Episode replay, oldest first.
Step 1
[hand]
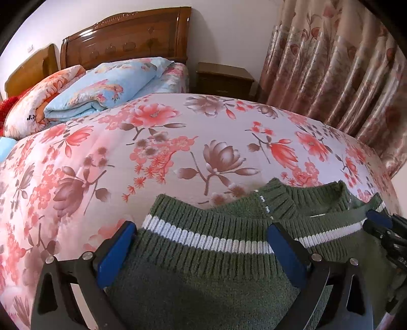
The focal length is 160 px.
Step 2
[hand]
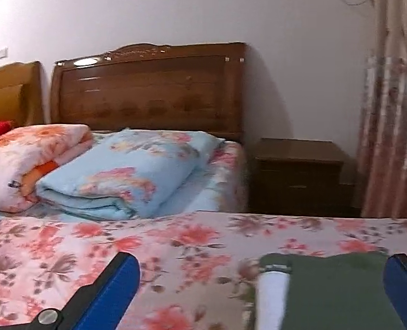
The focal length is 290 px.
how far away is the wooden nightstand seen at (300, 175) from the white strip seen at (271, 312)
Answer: 1312 millimeters.
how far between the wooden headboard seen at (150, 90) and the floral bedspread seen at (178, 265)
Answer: 1537 millimeters.
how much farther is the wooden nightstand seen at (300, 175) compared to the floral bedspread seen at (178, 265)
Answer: 1050 millimeters.
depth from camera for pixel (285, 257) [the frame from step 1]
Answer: 74 millimeters.
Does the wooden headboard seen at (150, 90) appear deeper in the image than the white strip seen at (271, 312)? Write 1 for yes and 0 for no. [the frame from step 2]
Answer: 1
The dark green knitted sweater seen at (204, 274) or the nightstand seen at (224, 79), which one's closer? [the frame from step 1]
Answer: The dark green knitted sweater.
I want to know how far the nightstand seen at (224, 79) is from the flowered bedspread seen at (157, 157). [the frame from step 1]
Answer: 1178 millimeters.
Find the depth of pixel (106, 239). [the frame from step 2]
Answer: 521 millimeters.
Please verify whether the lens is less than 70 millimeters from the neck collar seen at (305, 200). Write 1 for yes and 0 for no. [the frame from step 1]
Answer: 0
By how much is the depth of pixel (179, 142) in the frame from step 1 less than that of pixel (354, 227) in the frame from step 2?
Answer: 300 millimeters.
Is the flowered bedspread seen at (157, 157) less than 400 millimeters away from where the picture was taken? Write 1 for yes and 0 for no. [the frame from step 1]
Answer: 1
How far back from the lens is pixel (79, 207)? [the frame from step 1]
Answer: 128 millimeters.
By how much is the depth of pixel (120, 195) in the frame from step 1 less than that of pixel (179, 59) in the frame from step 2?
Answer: 1597 millimeters.
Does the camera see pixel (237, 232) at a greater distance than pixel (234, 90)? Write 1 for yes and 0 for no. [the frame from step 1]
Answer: 0
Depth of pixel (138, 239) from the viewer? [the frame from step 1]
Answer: 102 millimeters.
